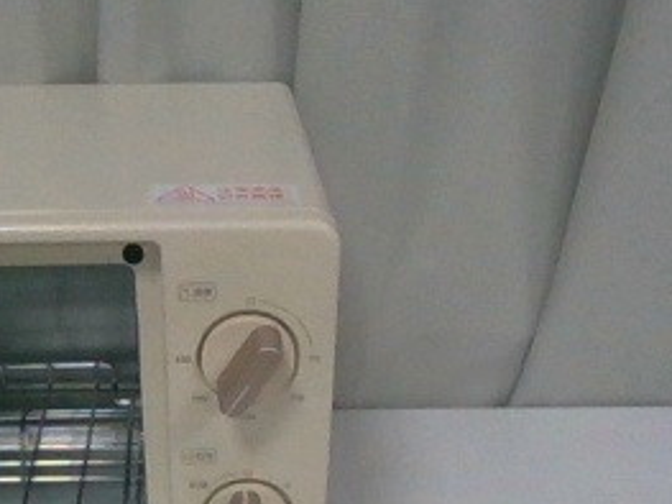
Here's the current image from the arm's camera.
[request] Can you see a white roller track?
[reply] No
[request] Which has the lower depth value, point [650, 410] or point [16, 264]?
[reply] Point [16, 264]
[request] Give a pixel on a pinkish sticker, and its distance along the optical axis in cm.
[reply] [228, 193], 38 cm
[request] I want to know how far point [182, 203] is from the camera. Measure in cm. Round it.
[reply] ~37 cm
